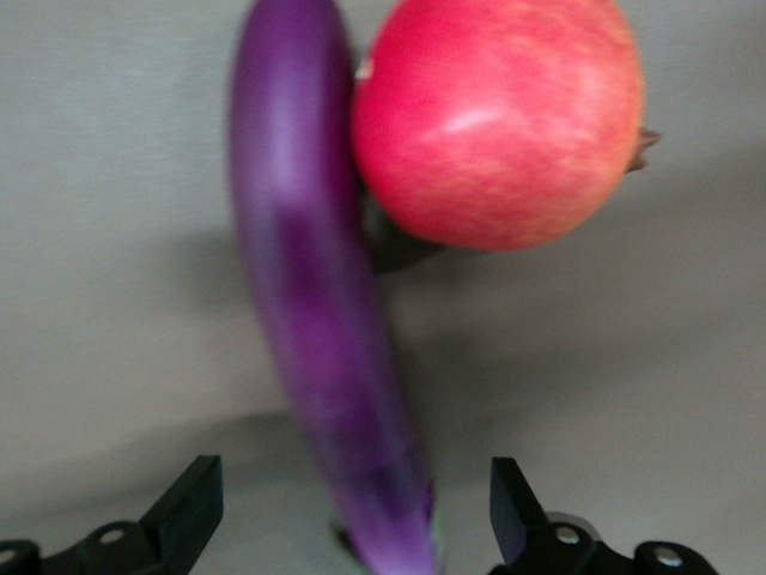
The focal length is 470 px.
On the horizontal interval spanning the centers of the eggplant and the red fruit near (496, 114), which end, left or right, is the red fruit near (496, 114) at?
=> Right.
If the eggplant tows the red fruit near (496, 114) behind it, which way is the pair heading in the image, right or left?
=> Left.
